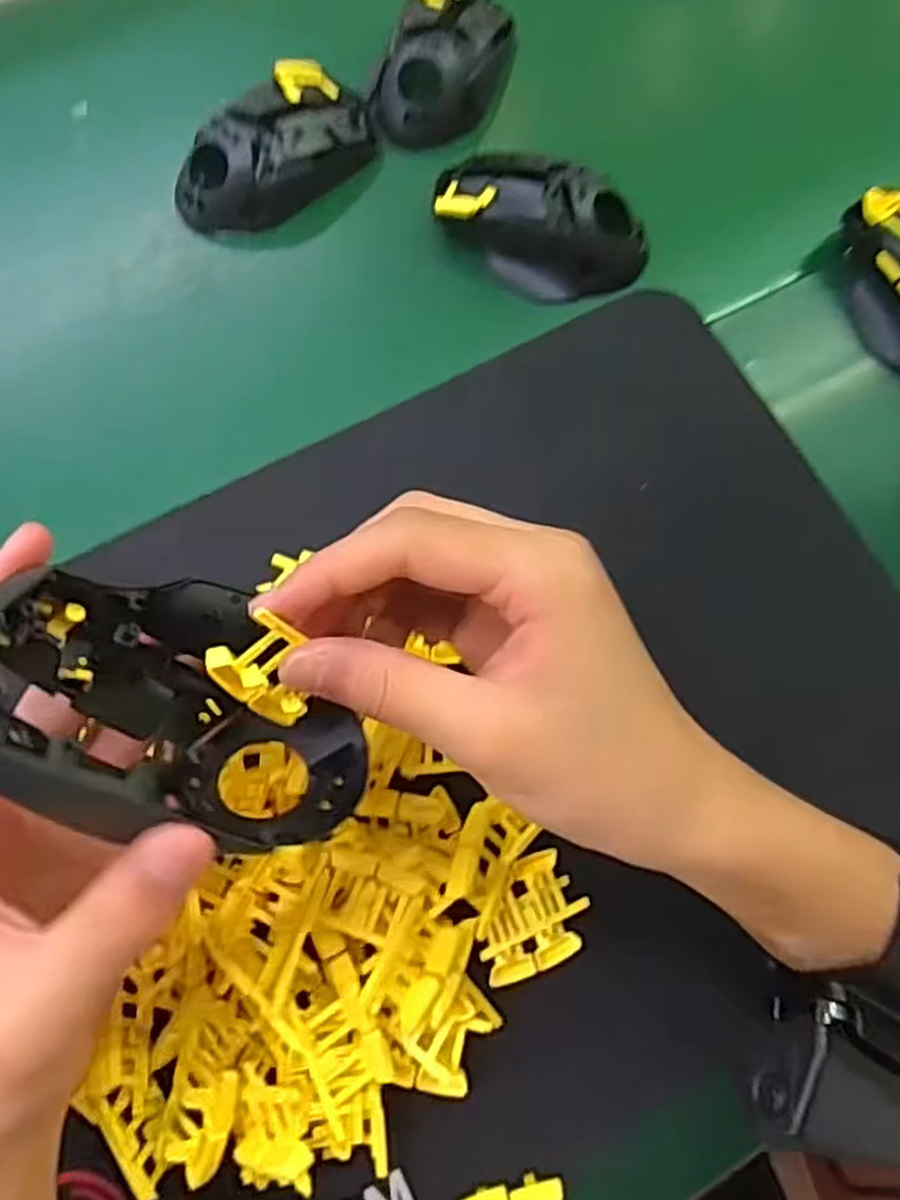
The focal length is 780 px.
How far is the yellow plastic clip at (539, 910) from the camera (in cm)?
29.6
